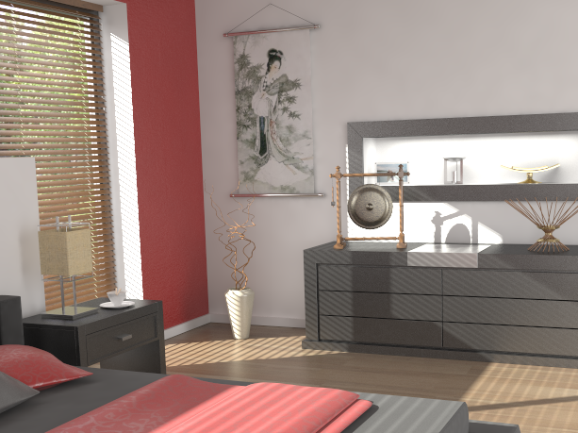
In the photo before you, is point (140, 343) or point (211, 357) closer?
point (140, 343)

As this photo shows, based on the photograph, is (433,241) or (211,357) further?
(433,241)

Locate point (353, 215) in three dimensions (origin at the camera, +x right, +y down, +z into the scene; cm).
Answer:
(39, 0, 508)

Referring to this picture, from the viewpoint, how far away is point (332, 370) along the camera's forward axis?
4533mm

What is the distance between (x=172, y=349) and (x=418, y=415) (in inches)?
106

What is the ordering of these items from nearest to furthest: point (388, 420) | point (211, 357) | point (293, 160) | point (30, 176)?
point (388, 420) < point (30, 176) < point (211, 357) < point (293, 160)

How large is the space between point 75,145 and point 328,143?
160 centimetres

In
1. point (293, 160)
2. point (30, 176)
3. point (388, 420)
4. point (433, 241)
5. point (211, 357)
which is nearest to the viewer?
point (388, 420)

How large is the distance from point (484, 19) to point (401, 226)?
132 centimetres

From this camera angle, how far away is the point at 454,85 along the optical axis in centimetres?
513

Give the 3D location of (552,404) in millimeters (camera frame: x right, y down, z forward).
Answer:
(1215, 866, 3791)

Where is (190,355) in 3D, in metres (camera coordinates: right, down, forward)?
(-0.59, 0.83, 4.99)

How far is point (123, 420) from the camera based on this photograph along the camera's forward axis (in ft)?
8.81

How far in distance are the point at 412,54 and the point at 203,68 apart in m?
1.49

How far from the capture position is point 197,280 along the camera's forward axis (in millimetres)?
5854

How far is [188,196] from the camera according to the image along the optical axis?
575cm

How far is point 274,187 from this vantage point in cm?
567

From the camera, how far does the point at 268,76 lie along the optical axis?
18.5ft

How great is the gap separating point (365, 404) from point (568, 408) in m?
1.38

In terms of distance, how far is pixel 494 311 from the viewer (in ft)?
15.0

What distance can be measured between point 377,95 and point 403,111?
7.8 inches

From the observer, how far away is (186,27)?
5.73 meters

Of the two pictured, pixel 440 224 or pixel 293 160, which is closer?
pixel 440 224
